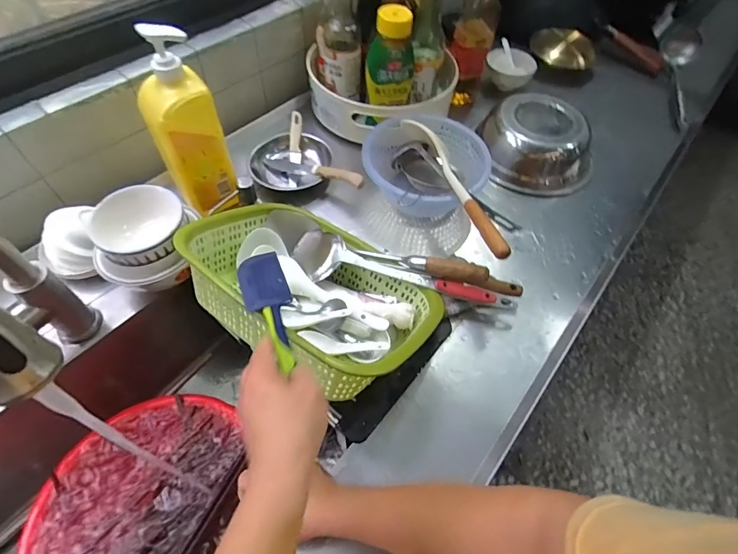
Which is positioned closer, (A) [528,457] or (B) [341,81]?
(B) [341,81]

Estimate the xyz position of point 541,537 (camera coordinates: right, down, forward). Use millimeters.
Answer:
(125, 187, 299)

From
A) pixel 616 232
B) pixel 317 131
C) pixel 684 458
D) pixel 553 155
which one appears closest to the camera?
pixel 616 232

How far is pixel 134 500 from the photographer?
0.56 metres

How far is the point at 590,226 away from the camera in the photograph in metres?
0.69

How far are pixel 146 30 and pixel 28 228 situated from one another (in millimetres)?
364

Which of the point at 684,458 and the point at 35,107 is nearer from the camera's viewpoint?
the point at 35,107

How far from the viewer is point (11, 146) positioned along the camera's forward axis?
0.56m

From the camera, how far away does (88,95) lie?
596mm

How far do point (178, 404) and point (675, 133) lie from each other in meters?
1.09

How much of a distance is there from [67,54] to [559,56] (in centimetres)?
103.8

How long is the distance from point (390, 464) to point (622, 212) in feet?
1.94

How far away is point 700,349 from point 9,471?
70.57 inches

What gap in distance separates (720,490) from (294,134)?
1.47 meters

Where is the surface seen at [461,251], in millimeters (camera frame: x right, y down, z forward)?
(163, -46, 709)

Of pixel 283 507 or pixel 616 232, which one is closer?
pixel 283 507

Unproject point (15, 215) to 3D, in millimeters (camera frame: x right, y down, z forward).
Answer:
(-512, -90, 606)

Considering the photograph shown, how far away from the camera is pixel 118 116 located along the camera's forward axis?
25.04 inches

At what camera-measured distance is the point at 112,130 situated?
64.2 centimetres

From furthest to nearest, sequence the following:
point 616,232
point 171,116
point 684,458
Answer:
point 684,458 → point 616,232 → point 171,116

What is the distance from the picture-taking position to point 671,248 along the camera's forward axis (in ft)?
5.16

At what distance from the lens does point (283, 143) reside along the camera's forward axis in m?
0.75

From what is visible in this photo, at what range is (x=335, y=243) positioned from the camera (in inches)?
24.73
